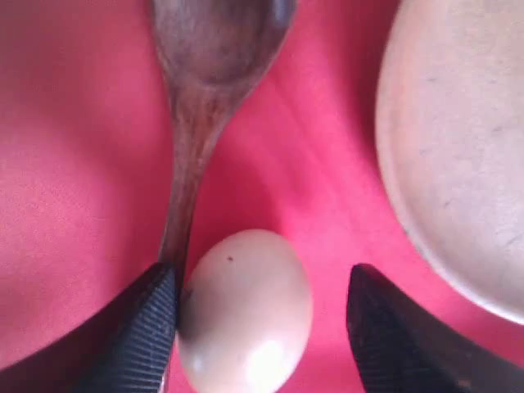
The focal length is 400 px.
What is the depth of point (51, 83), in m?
0.125
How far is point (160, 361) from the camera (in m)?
0.103
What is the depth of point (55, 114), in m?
0.128
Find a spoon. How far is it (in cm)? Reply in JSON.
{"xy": [197, 123], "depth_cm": 12.1}
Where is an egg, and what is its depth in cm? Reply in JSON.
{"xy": [246, 314], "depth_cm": 10.9}
